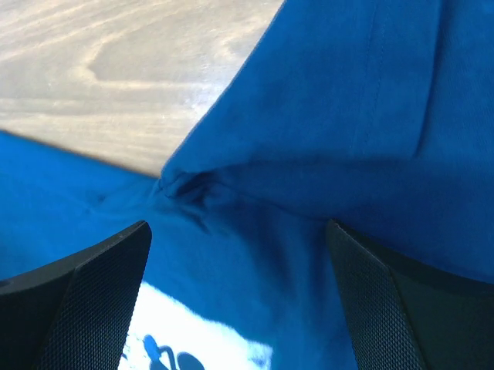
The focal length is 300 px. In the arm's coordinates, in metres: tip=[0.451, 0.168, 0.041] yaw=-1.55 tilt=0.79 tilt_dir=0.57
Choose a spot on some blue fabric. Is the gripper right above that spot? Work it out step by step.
Blue fabric: pixel (353, 119)
Spot straight below the gripper: (258, 212)
Error right in the image ≈ 0.049 m
Error up in the image ≈ 0.051 m
Image right, in the arm's axes = (cos(yaw), sin(yaw)) = (cos(-1.55), sin(-1.55)) = (0.021, -1.000)
Image up, in the arm's axes = (-sin(yaw), cos(yaw)) = (1.000, 0.021)
Move = error right · image right + error up · image up = 0.049 · (0.021, -1.000) + 0.051 · (1.000, 0.021) = (0.052, -0.048) m
Goal = tip + move = (0.451, 0.168) + (0.052, -0.048) = (0.503, 0.120) m
Distance to move = √(0.052² + (-0.048)²) = 0.071 m
Lined up (within 0.02 m)? 0.071 ≥ 0.02, so no
